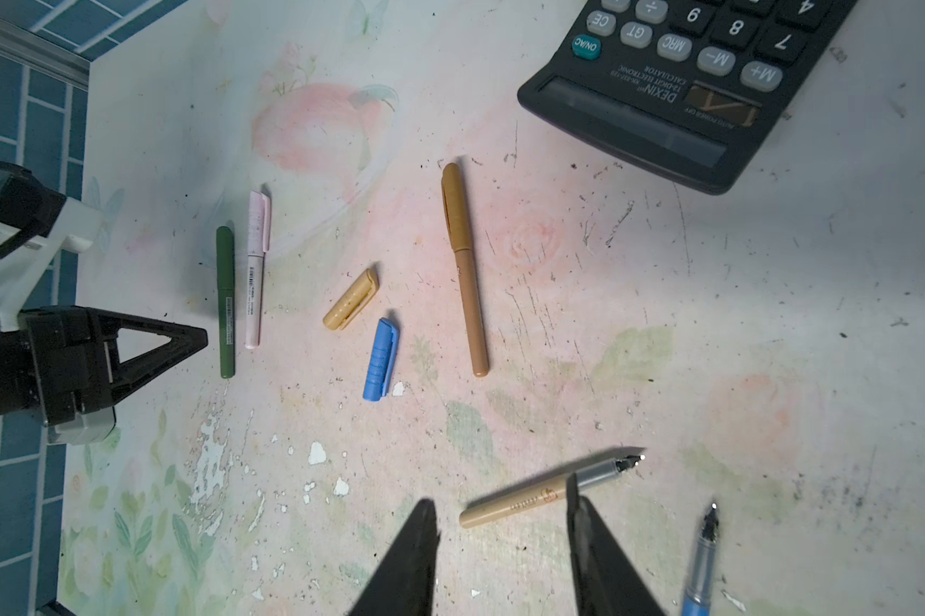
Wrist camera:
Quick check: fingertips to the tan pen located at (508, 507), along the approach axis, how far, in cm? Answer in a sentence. Moving straight along its axis, the tool tip reaches the level of the tan pen located at (508, 507) after 9 cm.
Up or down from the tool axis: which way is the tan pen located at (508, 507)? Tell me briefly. You'd move down.
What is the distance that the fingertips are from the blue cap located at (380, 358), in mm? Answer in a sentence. The straight-line distance between the gripper tips and the blue cap located at (380, 358) is 195 mm.
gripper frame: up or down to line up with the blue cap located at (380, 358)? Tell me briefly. Move down.
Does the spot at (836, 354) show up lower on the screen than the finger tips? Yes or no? No.
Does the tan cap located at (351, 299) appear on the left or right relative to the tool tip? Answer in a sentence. With respect to the fingers, the tan cap located at (351, 299) is located on the left.
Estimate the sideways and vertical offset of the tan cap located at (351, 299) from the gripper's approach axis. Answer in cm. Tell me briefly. The gripper should go 11 cm left and 3 cm down.
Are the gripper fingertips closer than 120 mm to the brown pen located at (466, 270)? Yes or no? no
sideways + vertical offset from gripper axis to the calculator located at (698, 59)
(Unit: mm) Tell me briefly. You'd move 102 mm right and 111 mm up.
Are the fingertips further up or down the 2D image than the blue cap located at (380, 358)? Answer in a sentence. The fingertips are further down in the 2D image.
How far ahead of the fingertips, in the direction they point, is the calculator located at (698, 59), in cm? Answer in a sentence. The axial distance from the jaws to the calculator located at (698, 59) is 15 cm.
